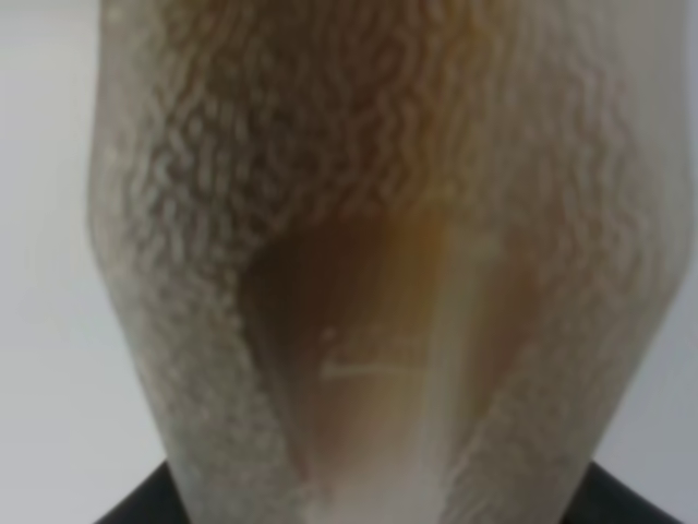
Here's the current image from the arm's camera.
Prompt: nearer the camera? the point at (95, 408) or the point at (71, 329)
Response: point at (71, 329)

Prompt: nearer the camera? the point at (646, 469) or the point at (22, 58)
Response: point at (22, 58)

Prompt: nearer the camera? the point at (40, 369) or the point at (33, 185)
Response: point at (33, 185)

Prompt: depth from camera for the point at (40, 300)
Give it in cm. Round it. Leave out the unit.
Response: 21

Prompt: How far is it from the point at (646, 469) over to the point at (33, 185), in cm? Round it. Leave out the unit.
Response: 24

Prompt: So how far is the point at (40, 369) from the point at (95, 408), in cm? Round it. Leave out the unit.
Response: 4

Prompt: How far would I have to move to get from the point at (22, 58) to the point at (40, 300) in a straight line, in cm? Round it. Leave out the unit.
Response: 8

